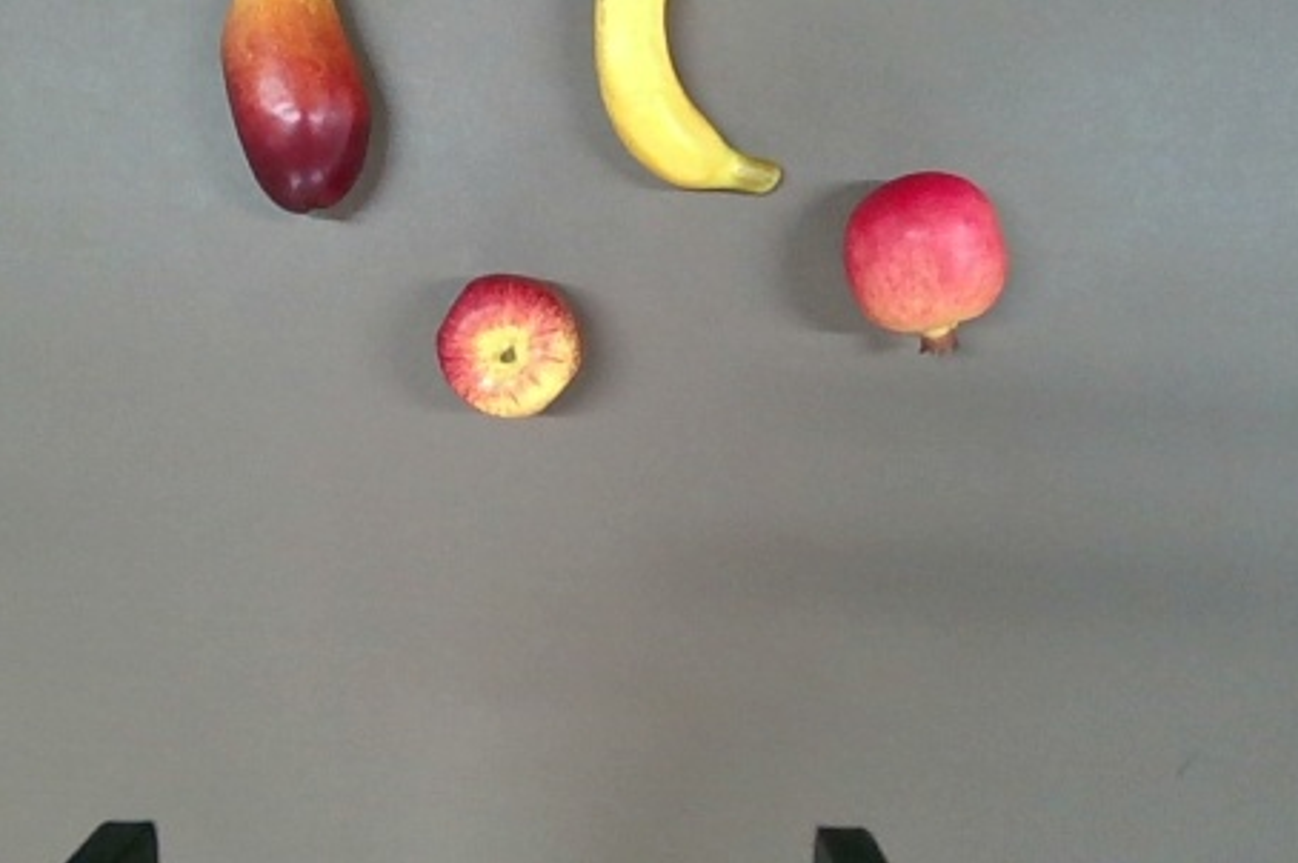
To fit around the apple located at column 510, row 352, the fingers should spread 6.8 cm.
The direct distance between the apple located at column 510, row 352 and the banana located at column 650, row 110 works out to 13.6 cm.
